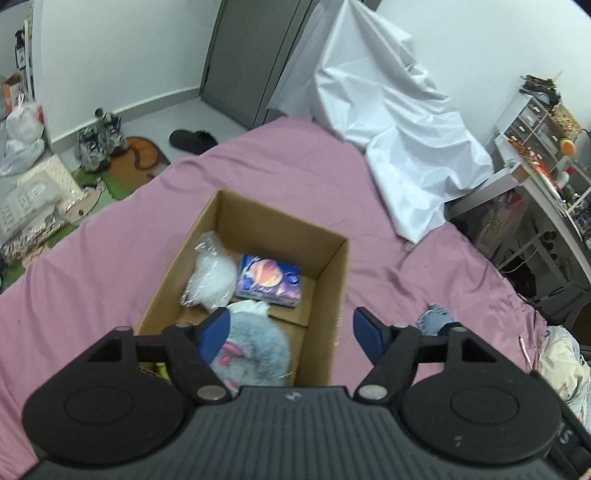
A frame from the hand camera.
The spot at (236, 47) is less than 50 centimeters from camera, true? Answer: No.
Give the depth of the spot at (329, 178) relative to the camera. Reply in plain English. Answer: The spot at (329, 178) sits about 50.7 centimeters away.
Give the depth of the spot at (397, 248) relative to the camera. Reply in plain English. Answer: Close to 45.9 centimeters.
The spot at (253, 140) is how far from the camera? Reply in plain English. Answer: The spot at (253, 140) sits about 50.9 centimeters away.
Check whether the distance from the camera to the spot at (255, 81) is below 200 centimeters. Answer: Yes.
Quick one: depth of the spot at (253, 164)? Reply in plain English. Answer: Roughly 46.0 centimeters.
Guess how far the spot at (349, 226) is from the lens. Reply in plain English. Answer: It's 45.0 centimeters away.
